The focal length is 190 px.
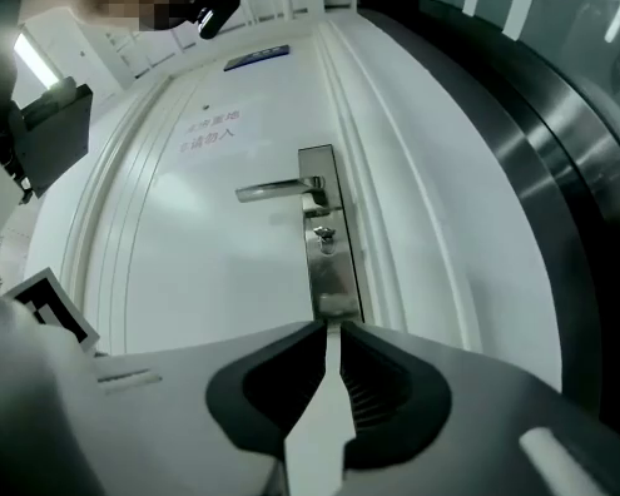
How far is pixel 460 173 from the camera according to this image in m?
0.255

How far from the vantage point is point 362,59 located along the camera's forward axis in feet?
1.224

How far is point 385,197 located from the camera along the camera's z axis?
26.1cm

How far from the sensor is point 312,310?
280 millimetres

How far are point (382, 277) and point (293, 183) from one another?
0.591ft

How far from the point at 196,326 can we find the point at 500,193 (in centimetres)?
59.8

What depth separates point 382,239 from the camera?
251 mm

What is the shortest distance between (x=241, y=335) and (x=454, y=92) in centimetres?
71.1

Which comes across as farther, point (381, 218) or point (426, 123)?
point (426, 123)

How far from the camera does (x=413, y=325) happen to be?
20.9cm

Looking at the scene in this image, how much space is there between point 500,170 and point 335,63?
1.741 feet

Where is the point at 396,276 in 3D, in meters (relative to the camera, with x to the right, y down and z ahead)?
(0.112, 0.039, 0.232)

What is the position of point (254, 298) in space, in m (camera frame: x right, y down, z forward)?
(-0.090, 0.082, 0.304)

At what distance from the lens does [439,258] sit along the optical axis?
0.210m

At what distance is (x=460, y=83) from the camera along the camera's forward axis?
0.277 metres

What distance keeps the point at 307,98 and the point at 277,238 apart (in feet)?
1.298

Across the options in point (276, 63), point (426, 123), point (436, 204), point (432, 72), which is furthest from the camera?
point (276, 63)

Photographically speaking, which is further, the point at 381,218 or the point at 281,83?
the point at 281,83

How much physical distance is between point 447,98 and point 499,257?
41.4 cm

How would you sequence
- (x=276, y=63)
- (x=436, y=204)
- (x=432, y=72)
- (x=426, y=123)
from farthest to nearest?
(x=276, y=63)
(x=432, y=72)
(x=426, y=123)
(x=436, y=204)

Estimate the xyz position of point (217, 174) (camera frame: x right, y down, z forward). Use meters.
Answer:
(-0.214, -0.161, 0.395)

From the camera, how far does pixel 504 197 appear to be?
226 mm

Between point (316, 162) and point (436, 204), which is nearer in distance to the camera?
point (436, 204)
